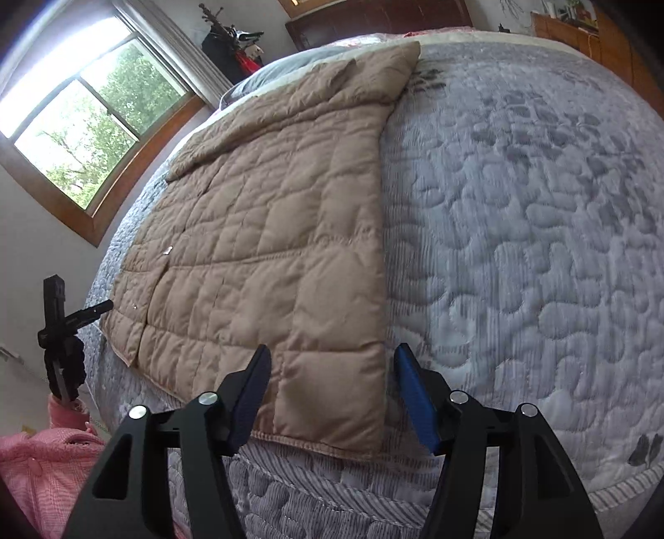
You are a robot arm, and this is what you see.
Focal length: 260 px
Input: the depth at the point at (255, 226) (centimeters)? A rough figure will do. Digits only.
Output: 20
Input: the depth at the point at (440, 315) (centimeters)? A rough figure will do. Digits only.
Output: 12
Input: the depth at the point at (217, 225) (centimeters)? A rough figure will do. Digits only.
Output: 23
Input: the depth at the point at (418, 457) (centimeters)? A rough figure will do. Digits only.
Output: 10
